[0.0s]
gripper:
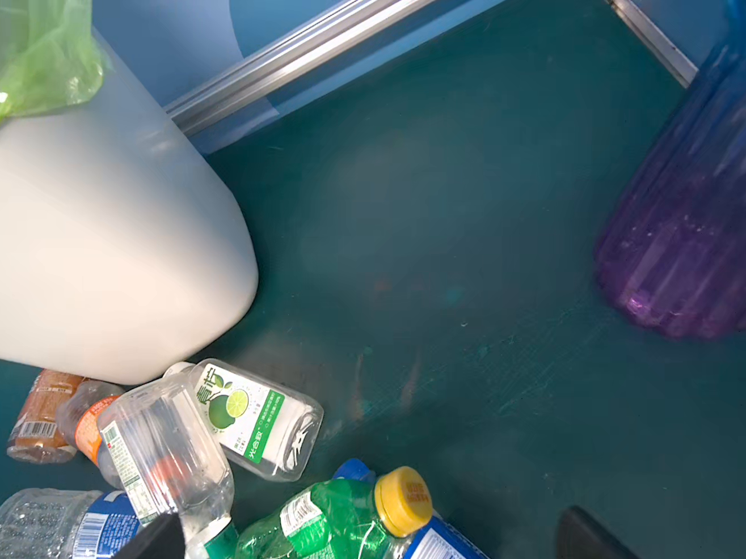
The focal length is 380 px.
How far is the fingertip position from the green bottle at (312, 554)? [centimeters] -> 16.8 centimetres.
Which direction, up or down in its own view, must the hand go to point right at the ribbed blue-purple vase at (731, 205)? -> Up.
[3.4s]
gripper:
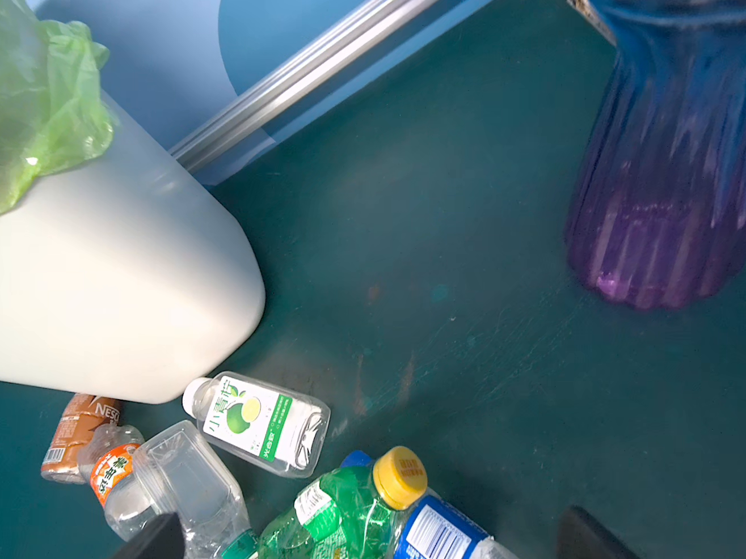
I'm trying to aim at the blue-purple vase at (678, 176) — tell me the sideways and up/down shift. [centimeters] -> 15.1 centimetres right, then 6.1 centimetres up.
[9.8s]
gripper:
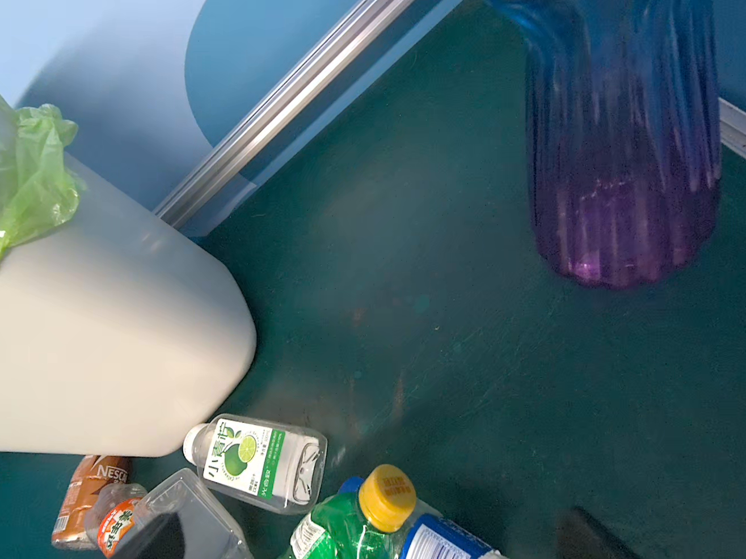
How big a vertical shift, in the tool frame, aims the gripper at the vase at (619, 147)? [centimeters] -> 7.3 centimetres up.
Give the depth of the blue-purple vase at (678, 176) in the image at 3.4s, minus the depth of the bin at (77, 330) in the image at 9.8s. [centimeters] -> -11.0 centimetres.
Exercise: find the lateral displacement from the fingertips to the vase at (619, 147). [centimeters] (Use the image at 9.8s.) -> 12.0 centimetres right.
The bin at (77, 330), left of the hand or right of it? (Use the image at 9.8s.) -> Left.
